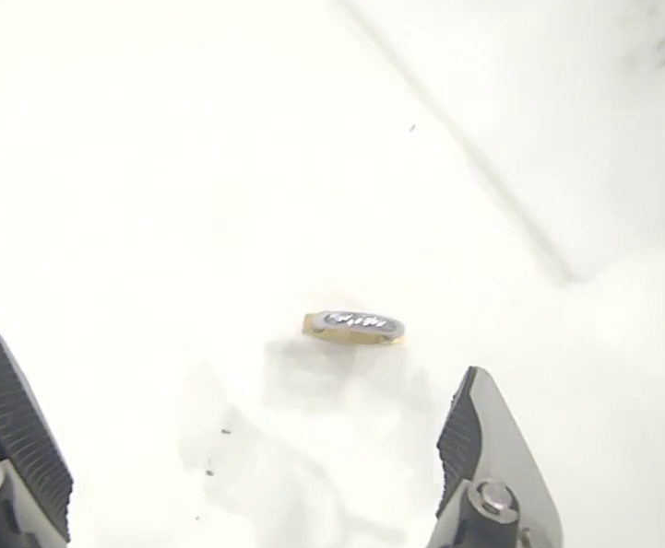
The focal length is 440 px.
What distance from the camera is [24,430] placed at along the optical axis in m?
0.079

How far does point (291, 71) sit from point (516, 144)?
0.397ft

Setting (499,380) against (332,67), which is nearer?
(499,380)

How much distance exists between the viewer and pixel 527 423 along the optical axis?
0.226 m

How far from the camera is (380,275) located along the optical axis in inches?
9.24

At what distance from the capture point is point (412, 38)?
257mm

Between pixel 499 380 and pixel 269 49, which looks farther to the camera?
pixel 269 49

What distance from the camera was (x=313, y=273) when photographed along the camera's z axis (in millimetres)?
233

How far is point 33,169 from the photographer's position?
237 millimetres

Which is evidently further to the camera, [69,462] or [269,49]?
[269,49]

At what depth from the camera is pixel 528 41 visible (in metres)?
0.258

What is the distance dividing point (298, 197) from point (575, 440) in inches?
7.27

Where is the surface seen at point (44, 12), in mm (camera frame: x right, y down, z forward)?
(-168, -157, 254)

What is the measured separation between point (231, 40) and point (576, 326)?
233 millimetres

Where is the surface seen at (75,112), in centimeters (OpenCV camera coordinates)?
(-14.5, -9.3, 24.3)

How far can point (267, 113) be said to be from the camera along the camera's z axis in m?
0.247

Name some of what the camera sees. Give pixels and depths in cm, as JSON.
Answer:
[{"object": "small brass padlock", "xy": [356, 323], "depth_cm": 17.2}]

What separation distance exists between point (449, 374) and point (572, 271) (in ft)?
0.257
